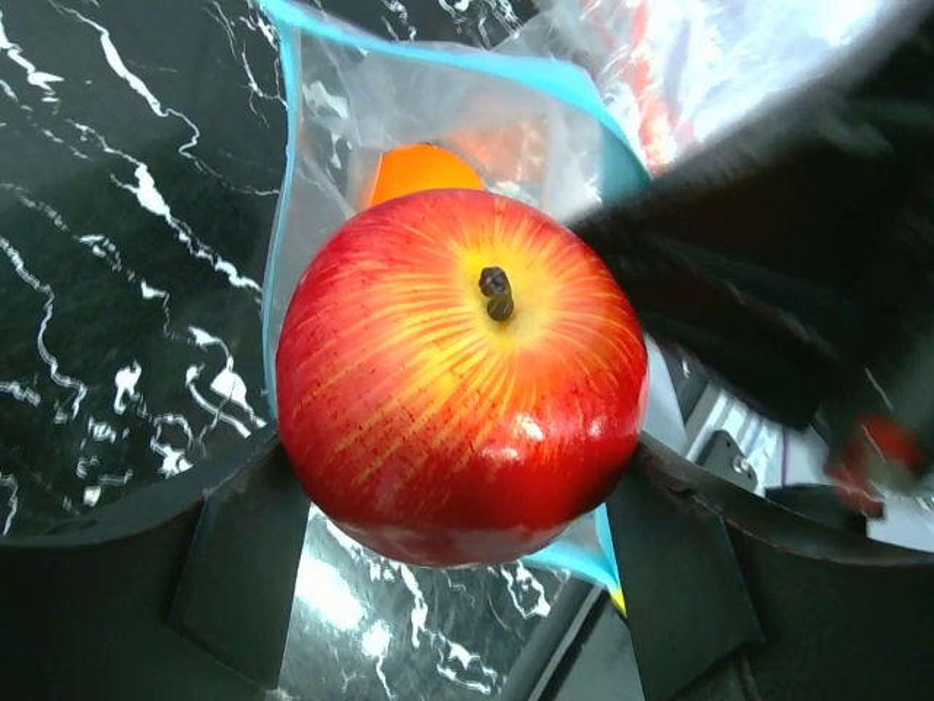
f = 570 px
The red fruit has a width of 7.3 cm.
